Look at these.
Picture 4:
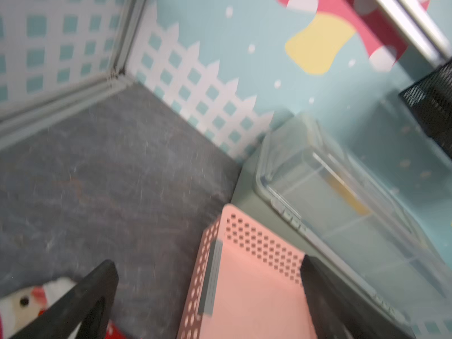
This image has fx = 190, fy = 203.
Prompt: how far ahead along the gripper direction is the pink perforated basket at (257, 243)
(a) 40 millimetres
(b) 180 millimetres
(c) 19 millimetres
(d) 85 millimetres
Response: (b) 180 millimetres

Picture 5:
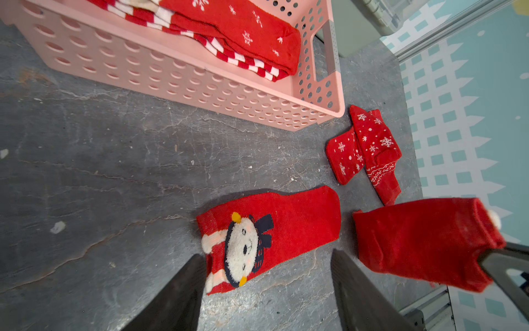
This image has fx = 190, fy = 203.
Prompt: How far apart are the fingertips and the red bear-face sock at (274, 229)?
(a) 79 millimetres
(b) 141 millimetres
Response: (b) 141 millimetres

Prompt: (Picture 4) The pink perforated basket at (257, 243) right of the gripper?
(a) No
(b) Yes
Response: (b) Yes

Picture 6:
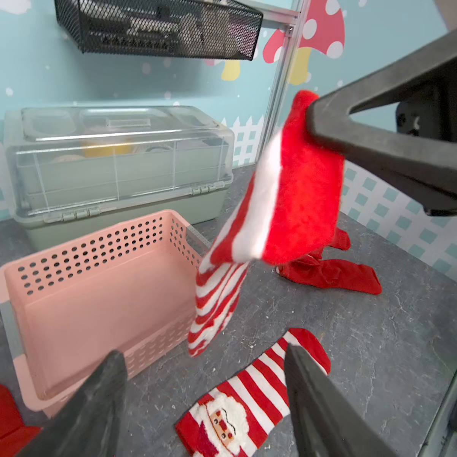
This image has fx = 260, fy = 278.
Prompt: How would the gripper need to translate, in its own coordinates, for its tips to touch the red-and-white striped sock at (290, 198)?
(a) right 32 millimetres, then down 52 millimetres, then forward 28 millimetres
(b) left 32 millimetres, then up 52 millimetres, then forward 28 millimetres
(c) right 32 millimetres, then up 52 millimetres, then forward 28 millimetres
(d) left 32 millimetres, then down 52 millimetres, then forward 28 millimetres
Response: (c) right 32 millimetres, then up 52 millimetres, then forward 28 millimetres

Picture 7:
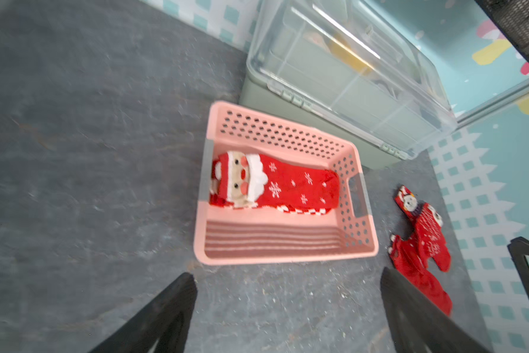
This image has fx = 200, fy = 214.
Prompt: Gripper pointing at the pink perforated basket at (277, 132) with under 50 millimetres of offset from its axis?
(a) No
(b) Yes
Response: (b) Yes

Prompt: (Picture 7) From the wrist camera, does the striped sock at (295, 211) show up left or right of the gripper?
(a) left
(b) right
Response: (b) right

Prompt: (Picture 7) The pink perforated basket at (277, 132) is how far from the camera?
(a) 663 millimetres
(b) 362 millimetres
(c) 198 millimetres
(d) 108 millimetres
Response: (b) 362 millimetres

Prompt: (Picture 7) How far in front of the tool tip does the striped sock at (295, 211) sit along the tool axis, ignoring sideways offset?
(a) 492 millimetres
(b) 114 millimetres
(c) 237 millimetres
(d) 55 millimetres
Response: (c) 237 millimetres

